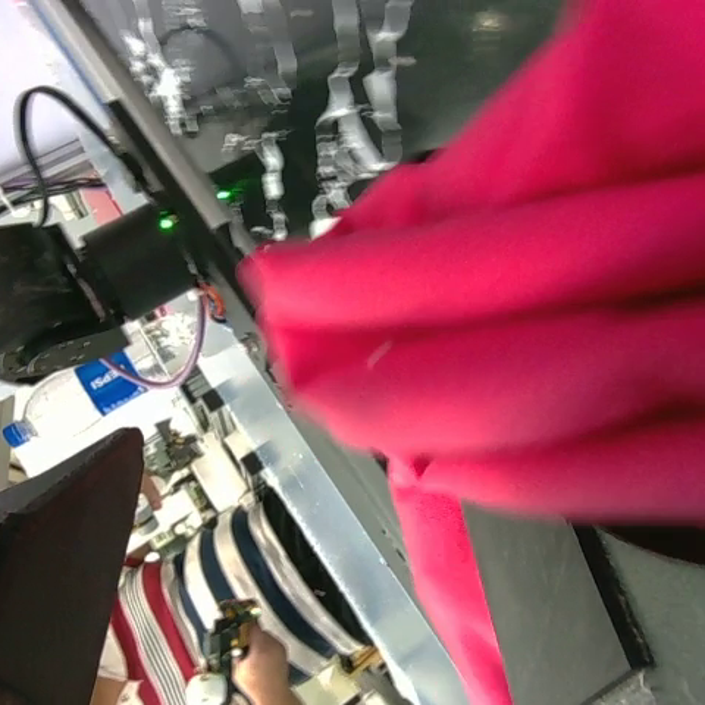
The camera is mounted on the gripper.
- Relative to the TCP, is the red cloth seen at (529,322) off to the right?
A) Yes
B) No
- A
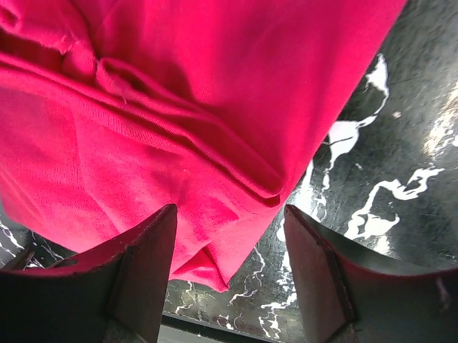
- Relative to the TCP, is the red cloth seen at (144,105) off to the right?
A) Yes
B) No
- B
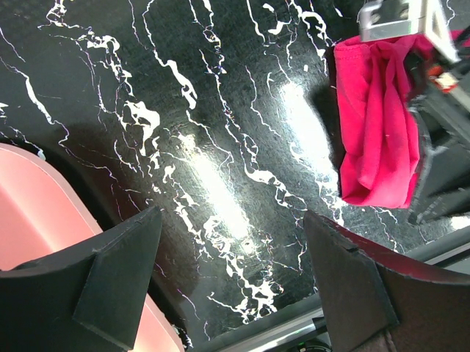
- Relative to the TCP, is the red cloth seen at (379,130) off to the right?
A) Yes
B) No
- A
